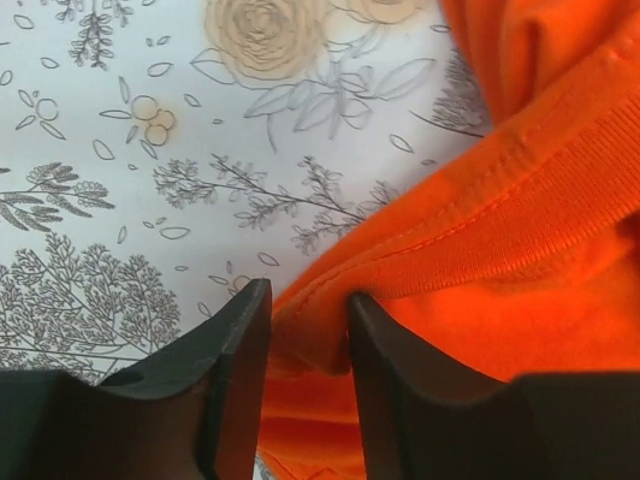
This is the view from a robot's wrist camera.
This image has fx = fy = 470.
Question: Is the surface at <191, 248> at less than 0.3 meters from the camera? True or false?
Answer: true

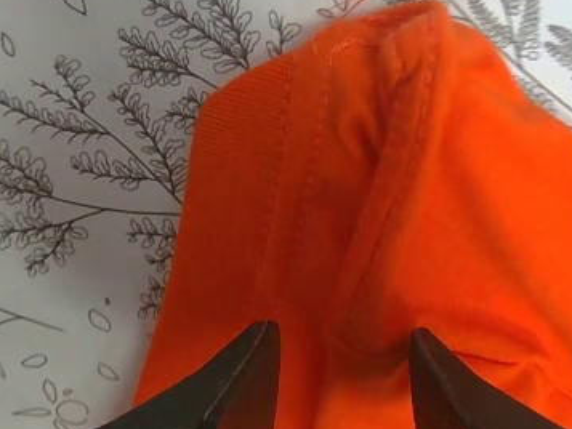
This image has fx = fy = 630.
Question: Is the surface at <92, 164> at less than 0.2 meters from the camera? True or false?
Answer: true

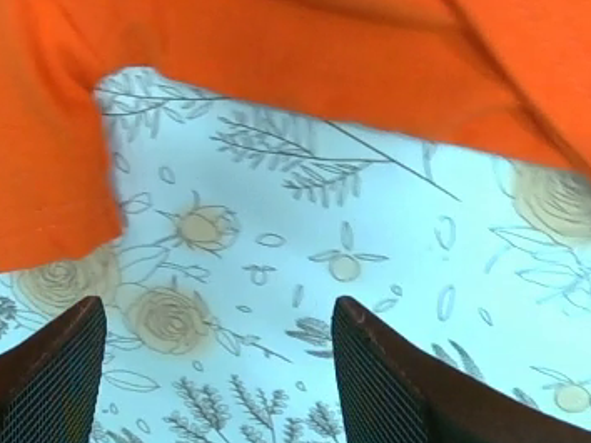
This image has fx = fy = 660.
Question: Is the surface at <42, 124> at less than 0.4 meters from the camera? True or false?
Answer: true

